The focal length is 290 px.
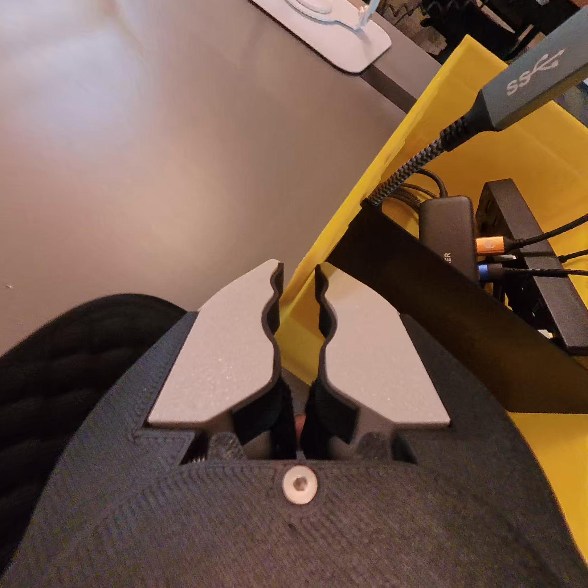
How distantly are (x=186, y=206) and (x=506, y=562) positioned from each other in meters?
0.215

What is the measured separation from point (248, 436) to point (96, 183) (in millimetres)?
193

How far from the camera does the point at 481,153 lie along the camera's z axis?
0.900ft

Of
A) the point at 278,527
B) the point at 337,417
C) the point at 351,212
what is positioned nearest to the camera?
the point at 278,527

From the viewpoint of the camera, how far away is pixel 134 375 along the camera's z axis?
7.5cm

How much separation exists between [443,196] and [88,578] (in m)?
0.281

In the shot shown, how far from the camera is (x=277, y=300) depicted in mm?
102

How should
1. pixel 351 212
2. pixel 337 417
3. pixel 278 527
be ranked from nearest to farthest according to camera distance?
pixel 278 527
pixel 337 417
pixel 351 212

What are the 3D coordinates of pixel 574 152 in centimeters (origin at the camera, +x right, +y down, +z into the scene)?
(24.5, -12.4, 24.4)

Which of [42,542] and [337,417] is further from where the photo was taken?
[337,417]

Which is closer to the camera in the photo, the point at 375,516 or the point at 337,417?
the point at 375,516

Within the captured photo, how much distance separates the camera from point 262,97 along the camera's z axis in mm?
272

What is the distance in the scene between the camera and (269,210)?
0.225 meters

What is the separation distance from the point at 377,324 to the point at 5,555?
150 mm

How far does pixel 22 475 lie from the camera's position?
0.378ft

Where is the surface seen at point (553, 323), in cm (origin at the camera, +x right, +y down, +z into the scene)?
(15.9, 1.8, 17.6)

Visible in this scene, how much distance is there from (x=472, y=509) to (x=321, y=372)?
0.038m

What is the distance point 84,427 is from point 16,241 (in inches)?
6.06

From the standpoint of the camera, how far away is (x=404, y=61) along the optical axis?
404mm

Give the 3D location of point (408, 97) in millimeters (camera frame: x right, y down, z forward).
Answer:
(150, -257, 367)

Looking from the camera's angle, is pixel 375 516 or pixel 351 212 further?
pixel 351 212

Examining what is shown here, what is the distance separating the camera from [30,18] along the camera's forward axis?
21.7cm

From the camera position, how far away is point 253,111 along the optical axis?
260mm
